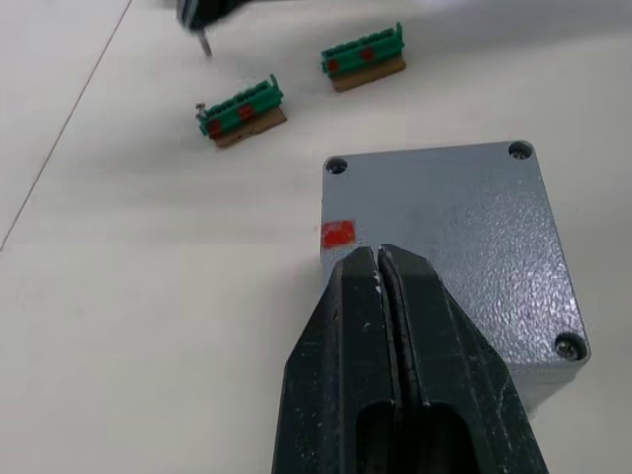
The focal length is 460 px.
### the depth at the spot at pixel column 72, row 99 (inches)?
12.2 inches

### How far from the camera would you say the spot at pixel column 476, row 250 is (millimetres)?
131 millimetres

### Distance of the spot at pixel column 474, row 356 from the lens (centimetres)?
6.4 centimetres

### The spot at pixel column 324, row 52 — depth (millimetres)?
254 millimetres

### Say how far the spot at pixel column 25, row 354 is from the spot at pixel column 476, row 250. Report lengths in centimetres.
20.4 centimetres

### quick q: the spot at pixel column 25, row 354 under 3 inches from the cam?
no

